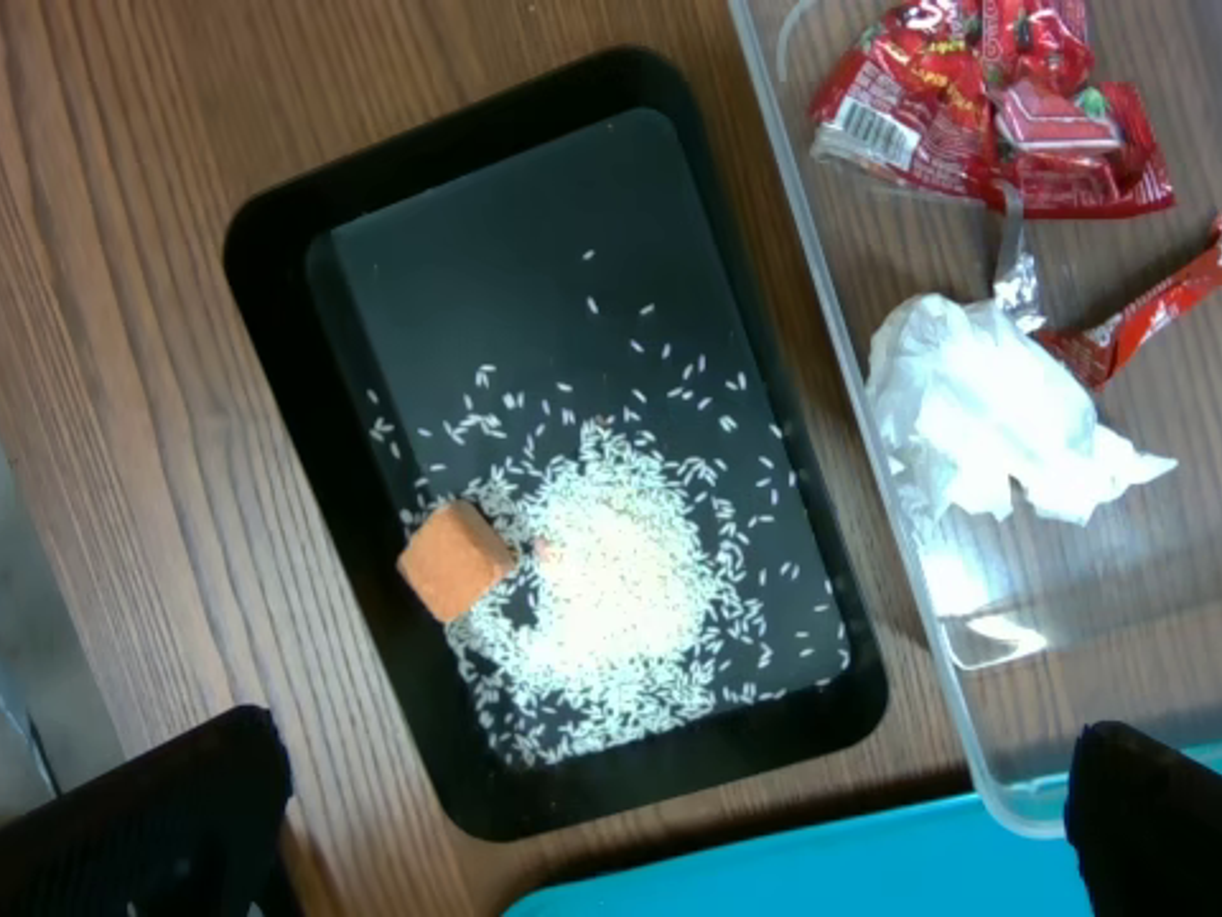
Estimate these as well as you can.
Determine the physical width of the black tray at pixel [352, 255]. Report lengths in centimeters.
Approx. 19.0 cm.

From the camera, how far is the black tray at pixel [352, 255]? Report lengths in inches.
Approx. 13.4 in.

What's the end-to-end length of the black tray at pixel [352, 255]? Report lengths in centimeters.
Approx. 27.6 cm.

